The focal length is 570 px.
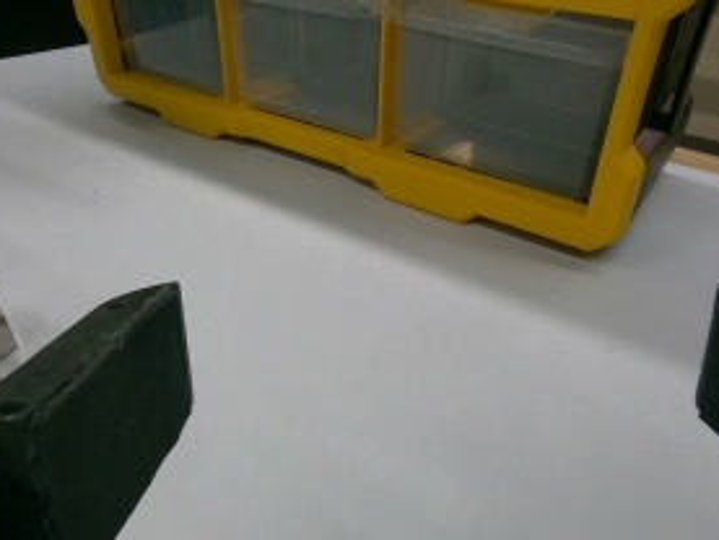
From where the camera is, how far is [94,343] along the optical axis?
2.81 inches

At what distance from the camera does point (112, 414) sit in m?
0.071

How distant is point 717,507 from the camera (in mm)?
156

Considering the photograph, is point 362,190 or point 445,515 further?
point 362,190

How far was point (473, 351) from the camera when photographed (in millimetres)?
212

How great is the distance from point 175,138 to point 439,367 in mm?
269

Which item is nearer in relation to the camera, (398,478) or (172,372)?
(172,372)

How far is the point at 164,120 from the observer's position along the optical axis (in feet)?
1.366

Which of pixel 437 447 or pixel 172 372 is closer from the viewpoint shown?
pixel 172 372

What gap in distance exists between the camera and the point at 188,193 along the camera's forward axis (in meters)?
0.320

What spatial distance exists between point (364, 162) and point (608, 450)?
197mm

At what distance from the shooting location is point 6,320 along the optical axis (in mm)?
210

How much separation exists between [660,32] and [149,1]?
32.3 centimetres

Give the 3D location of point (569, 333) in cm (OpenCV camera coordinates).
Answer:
(8.4, 2.5, 22.1)

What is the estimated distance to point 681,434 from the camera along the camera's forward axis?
0.178 m

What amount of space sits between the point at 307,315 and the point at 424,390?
6.0 cm

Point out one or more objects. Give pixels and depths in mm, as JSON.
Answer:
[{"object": "cabinet", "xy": [403, 81], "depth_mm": 293}]

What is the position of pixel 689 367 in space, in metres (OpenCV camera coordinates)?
(0.124, 0.037, 0.204)
